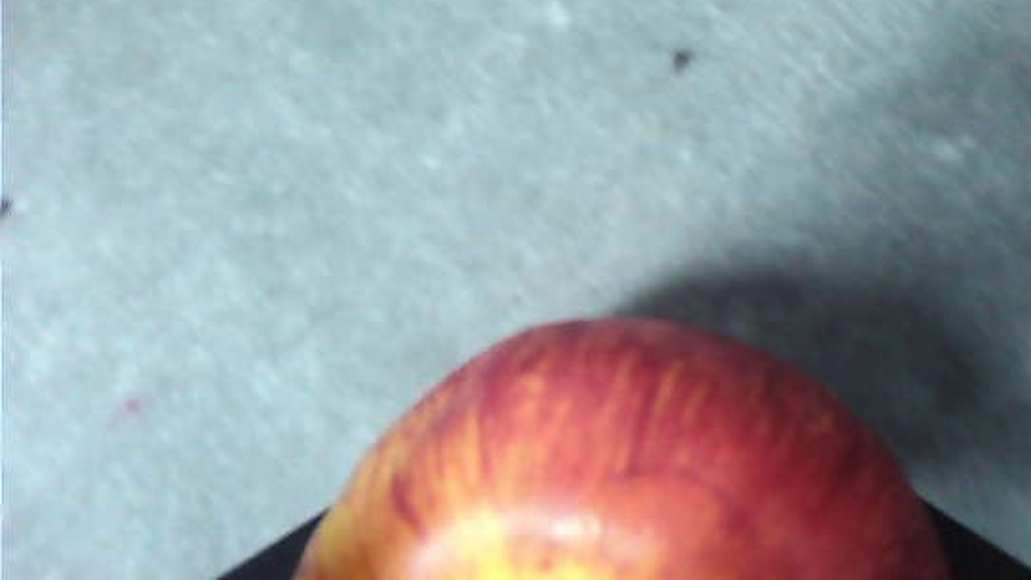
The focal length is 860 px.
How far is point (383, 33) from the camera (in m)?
0.141
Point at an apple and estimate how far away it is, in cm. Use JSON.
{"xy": [628, 544], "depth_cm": 7.0}
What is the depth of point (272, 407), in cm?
14.5
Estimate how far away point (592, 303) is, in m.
0.137
